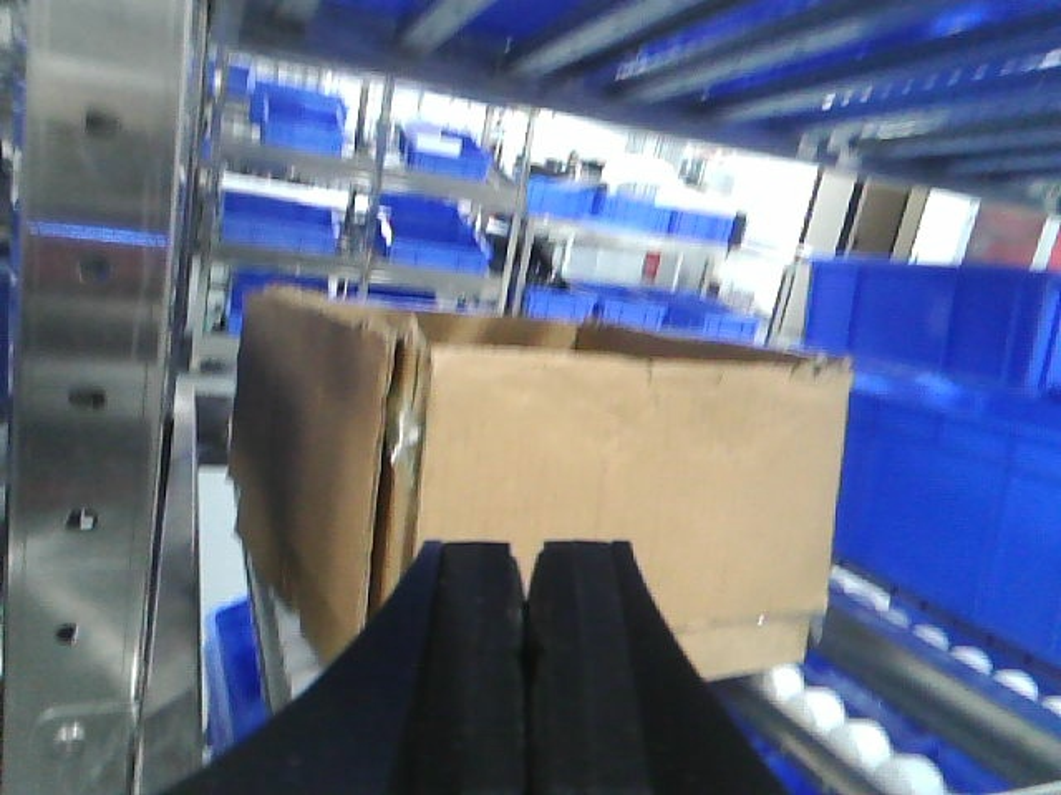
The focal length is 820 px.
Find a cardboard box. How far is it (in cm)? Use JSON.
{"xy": [392, 429], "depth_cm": 38.1}
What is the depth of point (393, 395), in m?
0.383
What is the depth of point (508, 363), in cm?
40.4
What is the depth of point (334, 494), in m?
0.425
